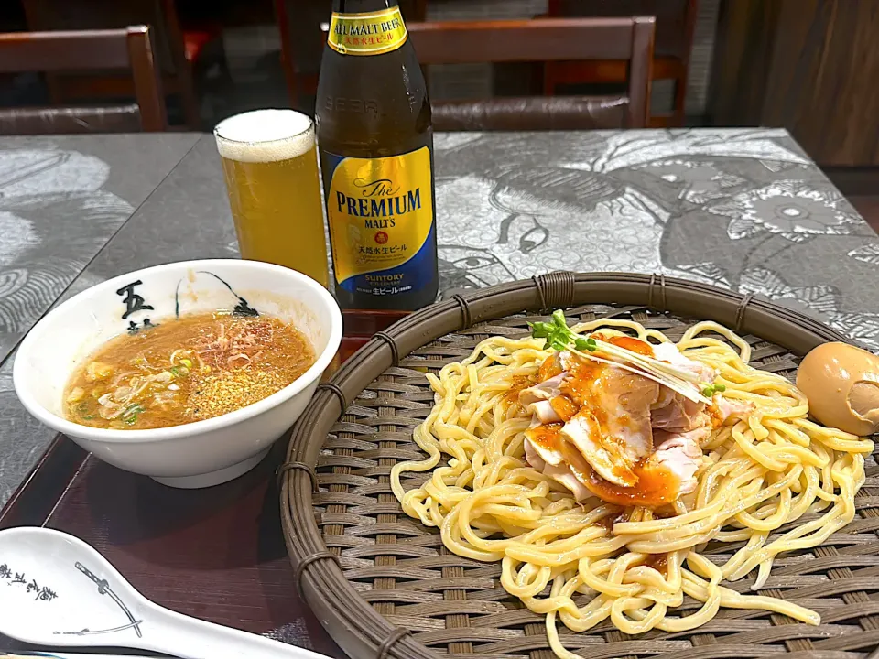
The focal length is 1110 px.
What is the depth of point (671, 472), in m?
0.49
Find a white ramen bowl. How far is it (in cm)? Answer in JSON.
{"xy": [158, 306], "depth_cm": 56.5}
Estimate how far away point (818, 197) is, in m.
0.76
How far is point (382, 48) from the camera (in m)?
0.59
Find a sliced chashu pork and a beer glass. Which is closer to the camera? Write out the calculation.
Sliced chashu pork: pixel (613, 422), depth ≈ 49.9 cm
Beer glass: pixel (276, 189), depth ≈ 62.1 cm
Comparison: 49.9 < 62.1
Answer: sliced chashu pork
